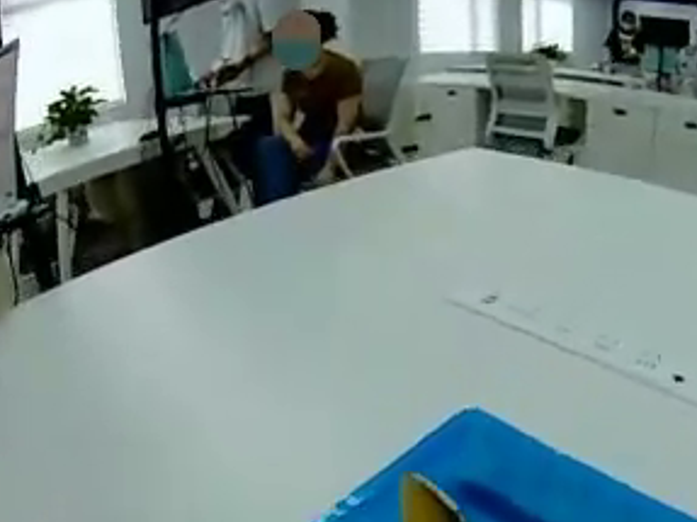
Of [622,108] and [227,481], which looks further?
[622,108]

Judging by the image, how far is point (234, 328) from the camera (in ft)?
1.579

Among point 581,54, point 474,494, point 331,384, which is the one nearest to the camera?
point 474,494

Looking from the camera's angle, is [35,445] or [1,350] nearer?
[35,445]

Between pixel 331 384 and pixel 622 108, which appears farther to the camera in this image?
pixel 622 108

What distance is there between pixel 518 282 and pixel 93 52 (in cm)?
398.7

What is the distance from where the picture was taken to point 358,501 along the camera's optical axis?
22.4 cm

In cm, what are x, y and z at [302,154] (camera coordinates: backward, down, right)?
(-200.1, -42.2, -18.8)

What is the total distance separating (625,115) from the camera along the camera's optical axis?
2023mm

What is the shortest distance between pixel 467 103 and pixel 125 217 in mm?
1944

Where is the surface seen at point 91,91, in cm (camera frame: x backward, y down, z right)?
(-254.6, -97.4, -147.8)

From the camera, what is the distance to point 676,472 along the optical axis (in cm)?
25.6

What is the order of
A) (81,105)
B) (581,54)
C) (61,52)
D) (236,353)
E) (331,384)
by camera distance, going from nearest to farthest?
(331,384)
(236,353)
(81,105)
(61,52)
(581,54)

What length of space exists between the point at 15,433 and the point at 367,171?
1844mm

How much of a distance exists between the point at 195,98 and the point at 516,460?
67.09 inches

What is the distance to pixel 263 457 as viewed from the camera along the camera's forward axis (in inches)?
12.73

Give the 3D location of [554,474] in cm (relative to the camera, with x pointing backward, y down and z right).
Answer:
(-22.9, 10.8, 10.3)

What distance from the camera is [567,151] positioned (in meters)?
2.381

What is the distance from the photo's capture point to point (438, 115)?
291.4cm

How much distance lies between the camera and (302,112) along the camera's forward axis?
2.009m

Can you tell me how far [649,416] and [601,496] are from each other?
132 millimetres

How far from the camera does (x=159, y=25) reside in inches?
64.02

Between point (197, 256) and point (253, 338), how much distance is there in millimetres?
245
